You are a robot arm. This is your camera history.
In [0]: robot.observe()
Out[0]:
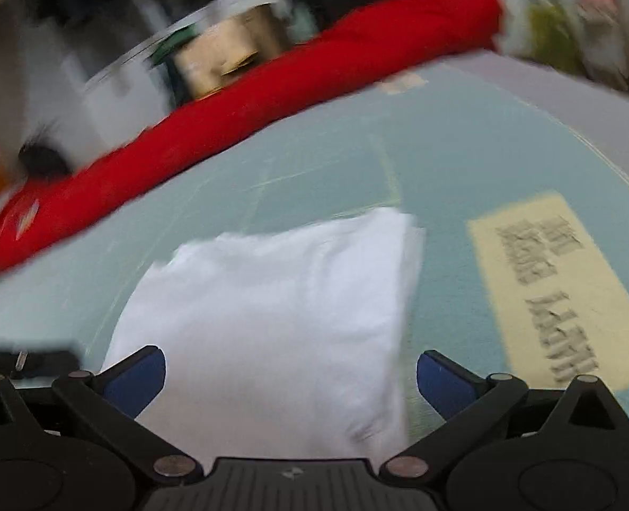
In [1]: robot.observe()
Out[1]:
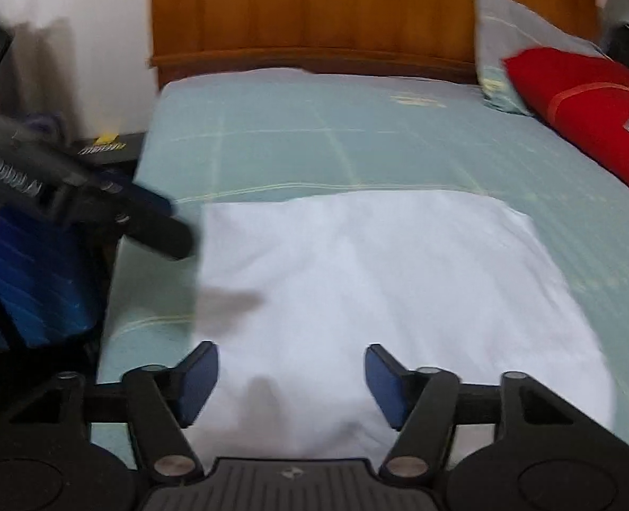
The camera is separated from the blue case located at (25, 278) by 62 cm.
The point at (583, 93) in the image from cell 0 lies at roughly 37 cm from the camera.
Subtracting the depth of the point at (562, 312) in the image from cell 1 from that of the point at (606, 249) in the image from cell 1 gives 12 cm.
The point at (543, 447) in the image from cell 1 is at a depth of 6 cm.
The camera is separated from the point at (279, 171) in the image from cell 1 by 39 cm.
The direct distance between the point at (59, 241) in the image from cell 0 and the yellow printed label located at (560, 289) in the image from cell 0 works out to 111 cm.
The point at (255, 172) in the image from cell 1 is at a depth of 38 cm.
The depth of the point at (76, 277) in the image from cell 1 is 70 cm.
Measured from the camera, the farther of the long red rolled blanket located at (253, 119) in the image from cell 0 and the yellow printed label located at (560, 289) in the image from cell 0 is the long red rolled blanket.
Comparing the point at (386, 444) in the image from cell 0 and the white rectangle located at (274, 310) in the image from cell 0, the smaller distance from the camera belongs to the point at (386, 444) in the image from cell 0.
